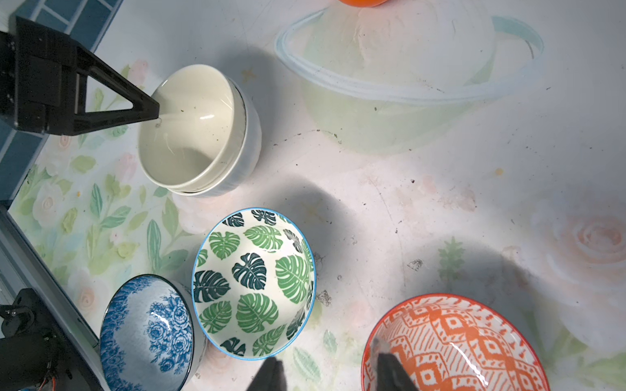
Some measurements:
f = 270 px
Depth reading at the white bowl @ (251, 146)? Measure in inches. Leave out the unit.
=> 10.5
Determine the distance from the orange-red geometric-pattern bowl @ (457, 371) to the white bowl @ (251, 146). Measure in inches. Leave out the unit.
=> 10.1
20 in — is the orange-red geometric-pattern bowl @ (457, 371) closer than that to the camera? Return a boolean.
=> True
